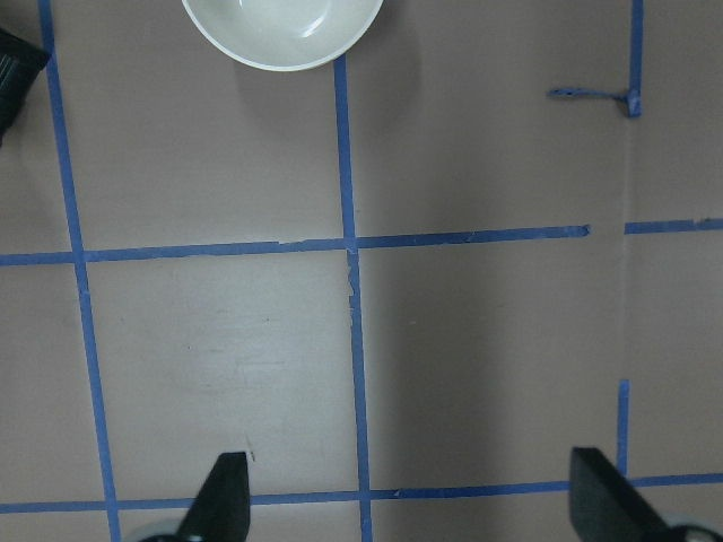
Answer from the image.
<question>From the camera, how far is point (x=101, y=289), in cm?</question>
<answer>46.5 cm</answer>
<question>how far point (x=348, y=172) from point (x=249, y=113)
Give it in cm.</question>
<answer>9.6 cm</answer>
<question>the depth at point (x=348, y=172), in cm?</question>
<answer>44.8 cm</answer>
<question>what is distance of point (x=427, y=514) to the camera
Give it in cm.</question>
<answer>49.8 cm</answer>
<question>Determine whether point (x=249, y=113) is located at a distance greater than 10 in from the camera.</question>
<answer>Yep</answer>
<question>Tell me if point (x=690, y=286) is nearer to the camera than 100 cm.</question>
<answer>Yep</answer>
